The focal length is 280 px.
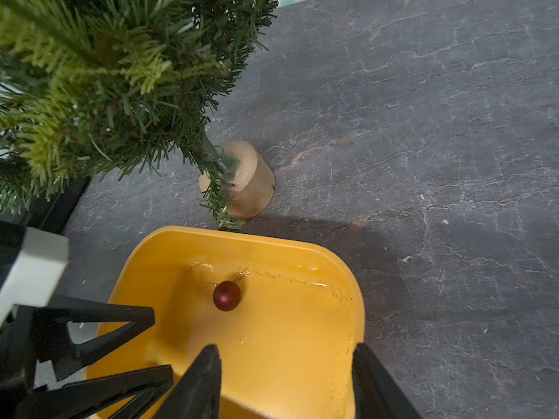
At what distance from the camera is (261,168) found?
0.31 metres

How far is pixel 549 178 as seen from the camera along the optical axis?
0.749 feet

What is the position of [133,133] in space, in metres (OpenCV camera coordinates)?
(-0.078, -0.038, 0.150)

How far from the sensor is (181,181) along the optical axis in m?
0.42

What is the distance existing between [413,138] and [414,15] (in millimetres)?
192

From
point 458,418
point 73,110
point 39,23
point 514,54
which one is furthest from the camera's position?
point 514,54

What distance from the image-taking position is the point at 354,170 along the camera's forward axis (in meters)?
0.31

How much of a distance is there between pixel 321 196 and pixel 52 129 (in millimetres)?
241

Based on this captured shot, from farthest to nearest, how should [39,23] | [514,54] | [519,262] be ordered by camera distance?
[514,54]
[519,262]
[39,23]

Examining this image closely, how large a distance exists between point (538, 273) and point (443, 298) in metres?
0.07

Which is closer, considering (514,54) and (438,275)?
(438,275)

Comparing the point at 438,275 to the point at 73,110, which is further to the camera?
the point at 438,275

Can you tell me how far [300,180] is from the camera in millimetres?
331

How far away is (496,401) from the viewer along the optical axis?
0.612 feet

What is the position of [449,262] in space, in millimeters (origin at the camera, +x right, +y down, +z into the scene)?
(147, 43, 233)

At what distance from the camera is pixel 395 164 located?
0.29 meters

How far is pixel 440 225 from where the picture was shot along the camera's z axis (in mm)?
248

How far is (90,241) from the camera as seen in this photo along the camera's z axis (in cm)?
45.1

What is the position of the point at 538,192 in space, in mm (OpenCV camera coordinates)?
(220, -13, 227)

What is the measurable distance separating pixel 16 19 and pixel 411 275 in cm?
27.1

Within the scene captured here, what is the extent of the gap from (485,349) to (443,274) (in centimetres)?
5.7

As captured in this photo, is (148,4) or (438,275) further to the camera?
(438,275)

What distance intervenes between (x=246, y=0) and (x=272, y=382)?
273 millimetres
